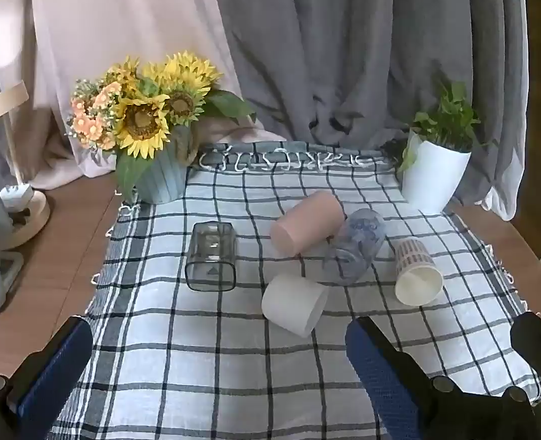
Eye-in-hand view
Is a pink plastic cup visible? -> yes
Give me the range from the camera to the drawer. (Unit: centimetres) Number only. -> can't see any drawer
